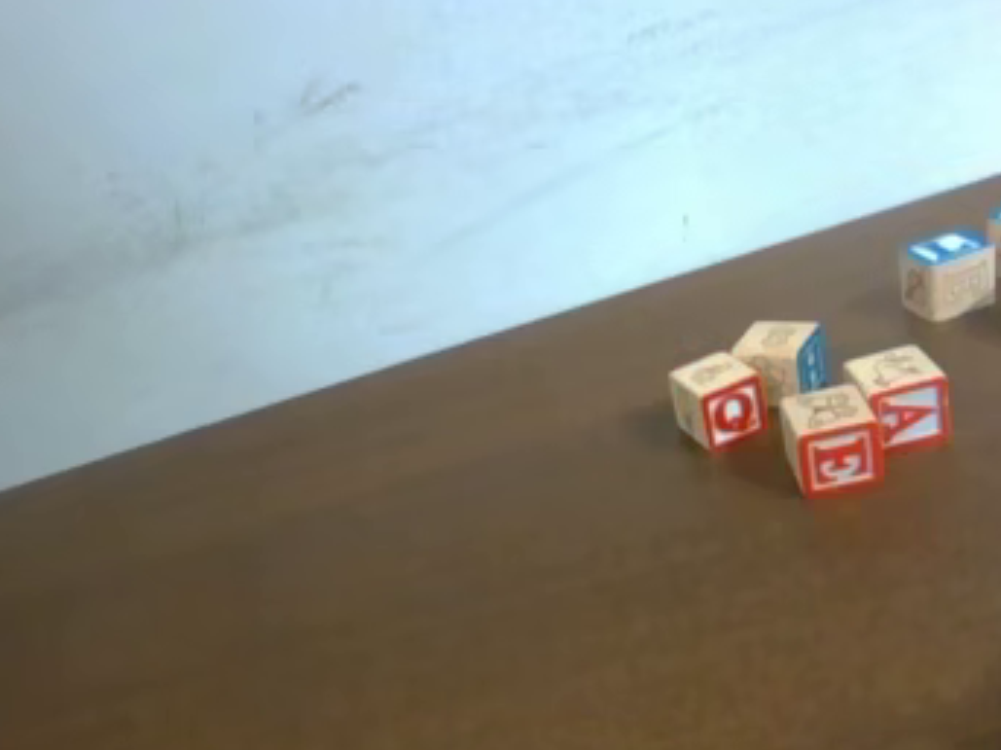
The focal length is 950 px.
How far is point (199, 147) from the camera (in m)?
0.552
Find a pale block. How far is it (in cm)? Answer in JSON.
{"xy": [897, 375], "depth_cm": 37.7}
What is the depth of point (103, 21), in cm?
51.6
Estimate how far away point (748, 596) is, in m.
0.345
